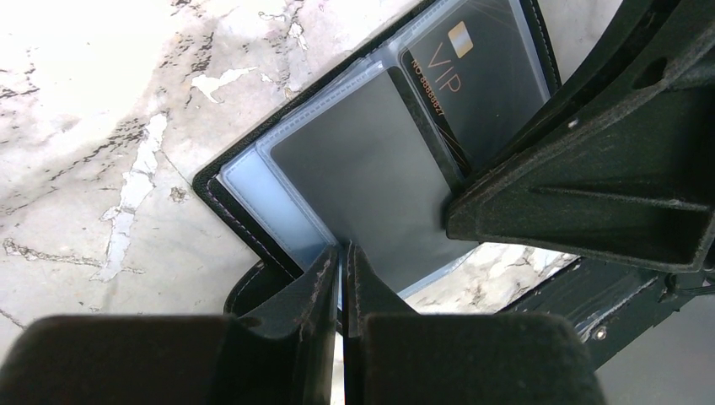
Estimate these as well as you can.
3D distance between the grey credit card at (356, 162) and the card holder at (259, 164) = 3.6 centimetres
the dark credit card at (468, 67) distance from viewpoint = 14.5 centimetres
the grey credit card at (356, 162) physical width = 5.2 centimetres
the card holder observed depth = 12.9 centimetres
